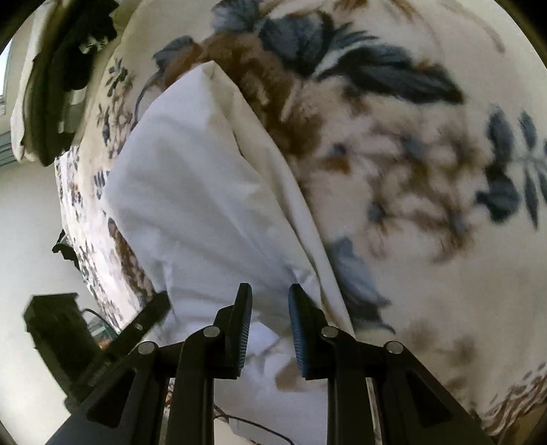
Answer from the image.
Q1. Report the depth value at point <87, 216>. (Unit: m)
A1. 0.290 meters

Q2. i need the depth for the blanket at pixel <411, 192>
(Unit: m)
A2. 0.071 meters

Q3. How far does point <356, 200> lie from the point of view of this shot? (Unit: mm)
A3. 84 millimeters

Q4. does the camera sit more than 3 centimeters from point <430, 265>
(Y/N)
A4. Y

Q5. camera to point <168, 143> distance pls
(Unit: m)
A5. 0.109 meters

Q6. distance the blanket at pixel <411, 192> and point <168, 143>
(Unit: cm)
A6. 12.6 centimeters

